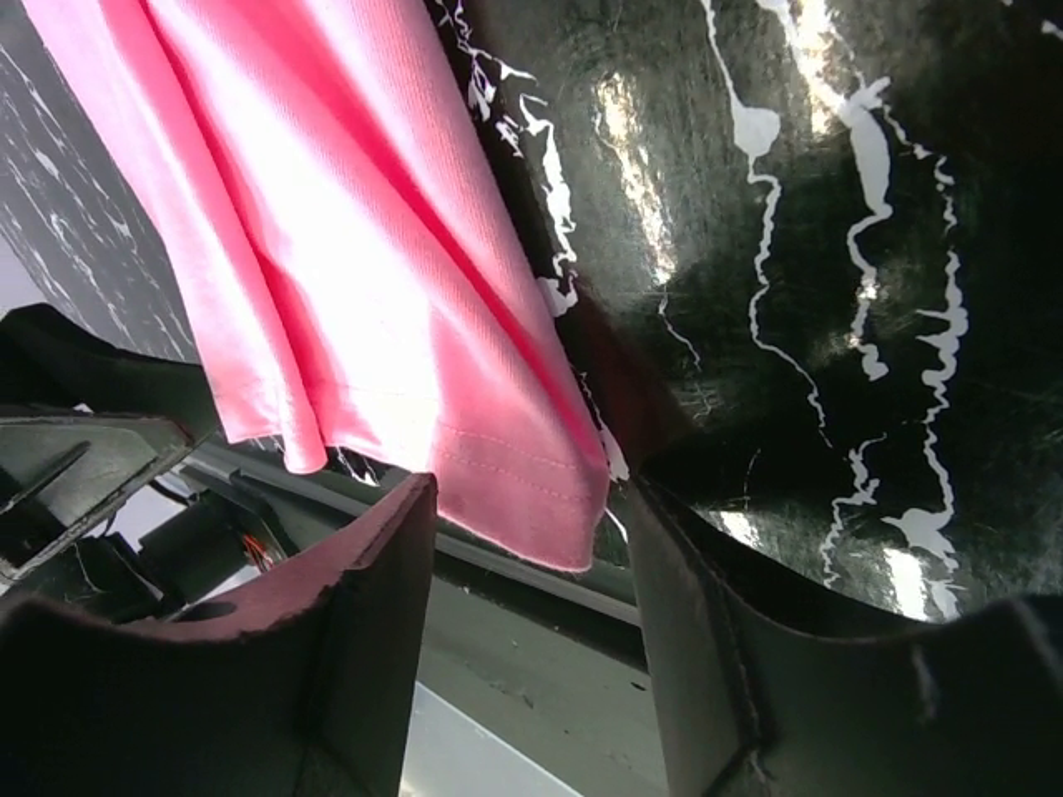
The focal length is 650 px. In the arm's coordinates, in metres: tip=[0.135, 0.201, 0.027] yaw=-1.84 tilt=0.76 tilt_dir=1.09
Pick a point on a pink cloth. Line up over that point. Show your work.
Pink cloth: pixel (289, 136)
Spot straight below the gripper: (530, 490)
Gap right in the picture ≈ -0.065 m
Gap up in the picture ≈ 0.066 m
Picture right, in the arm's axes = (cos(yaw), sin(yaw)) = (cos(-1.84), sin(-1.84)) = (-0.266, -0.964)
Picture up, in the arm's axes = (-sin(yaw), cos(yaw)) = (0.964, -0.266)
Move = gap right × picture right + gap up × picture up = -0.065 × (-0.266, -0.964) + 0.066 × (0.964, -0.266) = (0.081, 0.045) m
Target = tip + move = (0.135, 0.201) + (0.081, 0.045) = (0.216, 0.246) m
Distance to move = √(0.081² + 0.045²) = 0.093 m
Lined up before moving (within 0.02 m)? 0.093 ≥ 0.02, so no
